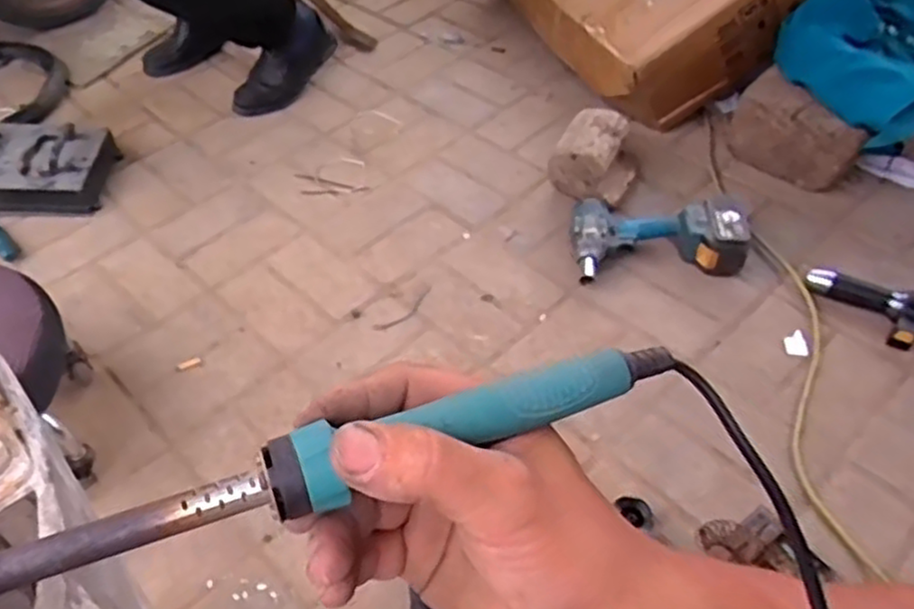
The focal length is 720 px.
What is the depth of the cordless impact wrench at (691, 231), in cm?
106.9
